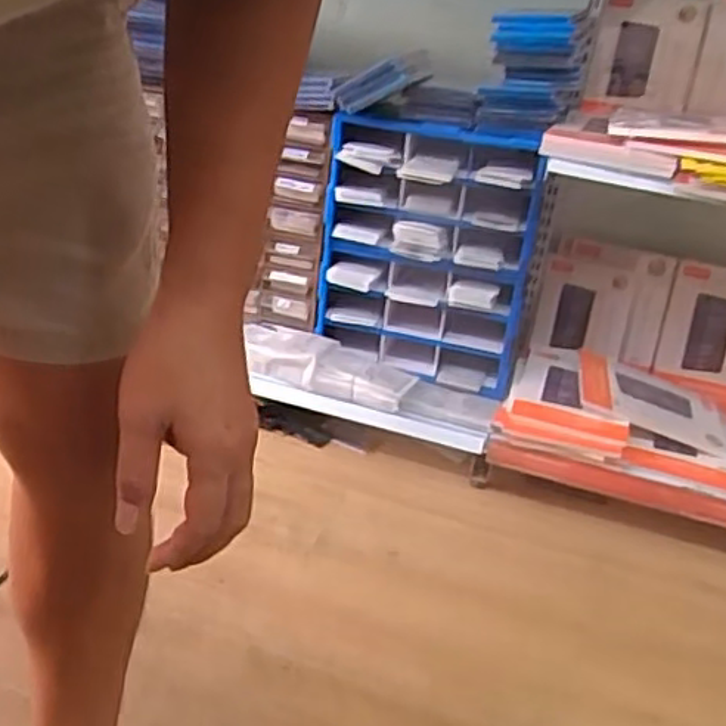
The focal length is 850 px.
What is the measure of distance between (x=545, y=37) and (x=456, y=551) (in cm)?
81.1

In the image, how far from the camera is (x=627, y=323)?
64.09 inches

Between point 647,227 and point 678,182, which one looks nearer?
point 678,182

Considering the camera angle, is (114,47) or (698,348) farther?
(698,348)

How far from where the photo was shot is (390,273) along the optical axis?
1513mm

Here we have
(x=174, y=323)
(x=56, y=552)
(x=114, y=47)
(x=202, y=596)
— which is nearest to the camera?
(x=174, y=323)

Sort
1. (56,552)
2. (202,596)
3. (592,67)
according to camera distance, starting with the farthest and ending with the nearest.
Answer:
(592,67)
(202,596)
(56,552)

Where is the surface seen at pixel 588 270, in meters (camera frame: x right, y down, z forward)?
(0.428, -0.176, 1.624)

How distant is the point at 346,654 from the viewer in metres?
1.174

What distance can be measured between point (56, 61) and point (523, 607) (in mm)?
1040

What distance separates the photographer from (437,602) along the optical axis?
129.6 centimetres

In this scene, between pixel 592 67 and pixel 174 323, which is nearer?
pixel 174 323

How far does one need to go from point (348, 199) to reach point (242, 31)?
3.274 feet

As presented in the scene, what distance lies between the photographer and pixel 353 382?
1.511 metres

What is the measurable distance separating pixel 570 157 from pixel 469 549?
64.6 cm

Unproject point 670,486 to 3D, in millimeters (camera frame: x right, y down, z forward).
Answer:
(529, 211, 1477)

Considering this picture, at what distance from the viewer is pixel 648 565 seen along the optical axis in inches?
54.25

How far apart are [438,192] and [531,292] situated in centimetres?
28.9

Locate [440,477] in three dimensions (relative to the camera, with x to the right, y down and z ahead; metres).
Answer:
(0.140, 0.206, 1.546)

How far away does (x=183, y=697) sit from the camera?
106.1 centimetres

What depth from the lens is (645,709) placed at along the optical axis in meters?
1.095

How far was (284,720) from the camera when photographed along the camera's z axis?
41.45 inches

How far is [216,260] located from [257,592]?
86.0cm
